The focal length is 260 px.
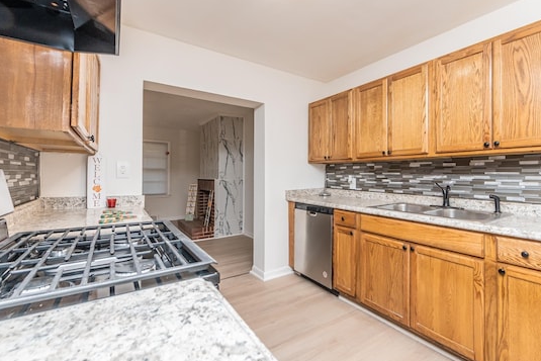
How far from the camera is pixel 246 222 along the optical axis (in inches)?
200

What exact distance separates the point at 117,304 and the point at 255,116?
2.81 metres

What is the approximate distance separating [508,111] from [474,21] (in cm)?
92

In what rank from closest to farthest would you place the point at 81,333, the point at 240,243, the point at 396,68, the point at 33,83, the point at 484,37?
the point at 81,333 < the point at 33,83 < the point at 484,37 < the point at 396,68 < the point at 240,243

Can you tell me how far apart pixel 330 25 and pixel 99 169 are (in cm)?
219

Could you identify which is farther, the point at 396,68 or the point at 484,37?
the point at 396,68

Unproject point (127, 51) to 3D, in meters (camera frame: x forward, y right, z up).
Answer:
(2.28, -1.18, 1.08)

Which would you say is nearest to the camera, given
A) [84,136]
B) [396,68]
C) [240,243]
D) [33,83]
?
[33,83]

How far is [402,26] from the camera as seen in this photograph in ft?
6.92

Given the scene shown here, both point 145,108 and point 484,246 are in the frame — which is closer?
point 484,246

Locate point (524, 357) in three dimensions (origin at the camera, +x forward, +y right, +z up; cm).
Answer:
(125, 130, -90)

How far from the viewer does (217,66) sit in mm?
2685

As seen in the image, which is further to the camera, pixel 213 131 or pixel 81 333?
pixel 213 131

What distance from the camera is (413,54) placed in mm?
2409

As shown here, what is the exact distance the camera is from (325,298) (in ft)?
8.06

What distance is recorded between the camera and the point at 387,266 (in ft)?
6.41

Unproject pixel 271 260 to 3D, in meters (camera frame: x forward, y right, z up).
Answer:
(3.01, 0.02, -0.91)

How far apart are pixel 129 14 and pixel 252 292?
8.62 feet

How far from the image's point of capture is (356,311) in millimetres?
2203

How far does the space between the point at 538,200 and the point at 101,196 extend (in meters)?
3.15

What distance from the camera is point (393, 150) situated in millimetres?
2247

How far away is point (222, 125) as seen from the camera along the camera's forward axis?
4.96 m

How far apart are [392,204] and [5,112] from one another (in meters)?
2.62
